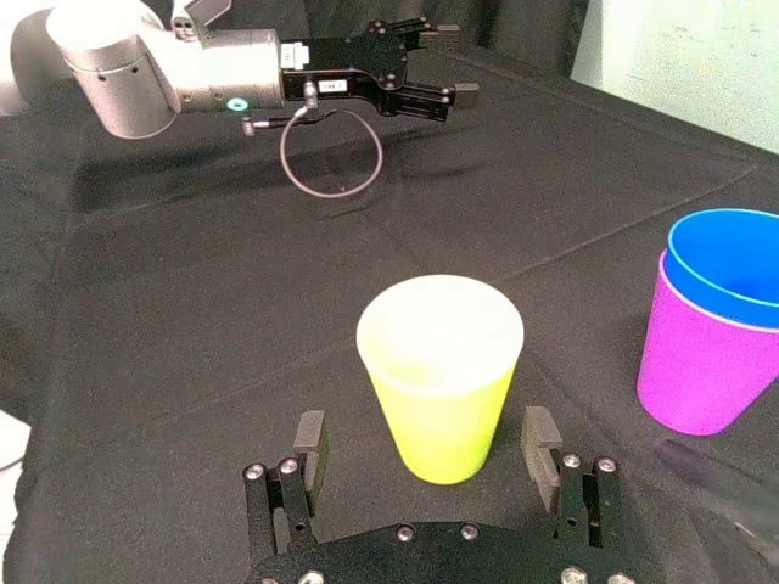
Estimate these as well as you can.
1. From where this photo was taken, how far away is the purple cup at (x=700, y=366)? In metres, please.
0.196 m
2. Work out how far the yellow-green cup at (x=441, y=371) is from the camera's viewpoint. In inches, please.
8.5 in
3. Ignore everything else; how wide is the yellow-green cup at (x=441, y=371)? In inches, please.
2.2 in
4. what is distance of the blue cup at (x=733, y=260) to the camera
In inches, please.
8.5 in
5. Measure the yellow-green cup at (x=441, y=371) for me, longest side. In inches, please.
3.4 in
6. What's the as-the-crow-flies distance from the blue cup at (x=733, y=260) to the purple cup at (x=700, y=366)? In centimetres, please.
5.7 cm
